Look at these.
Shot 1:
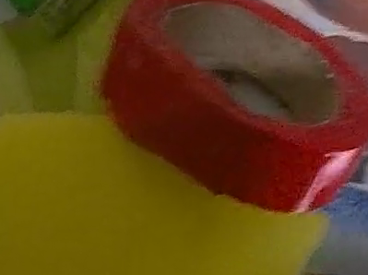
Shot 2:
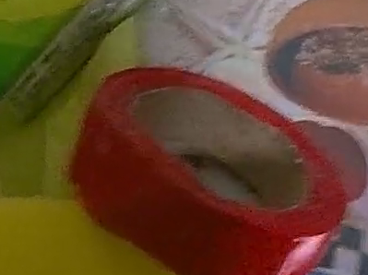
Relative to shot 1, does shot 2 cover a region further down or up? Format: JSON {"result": "up"}
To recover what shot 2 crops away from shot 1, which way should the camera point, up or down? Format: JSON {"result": "down"}
